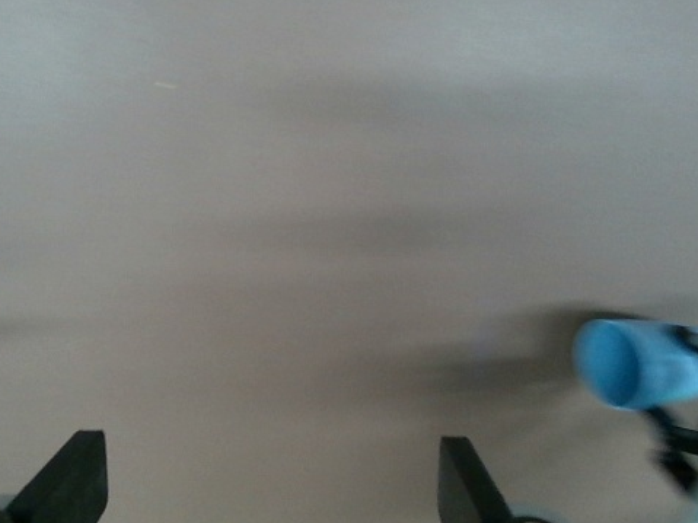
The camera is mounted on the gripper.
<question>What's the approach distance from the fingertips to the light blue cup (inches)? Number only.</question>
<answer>12.5</answer>
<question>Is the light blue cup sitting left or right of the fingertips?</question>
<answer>right</answer>
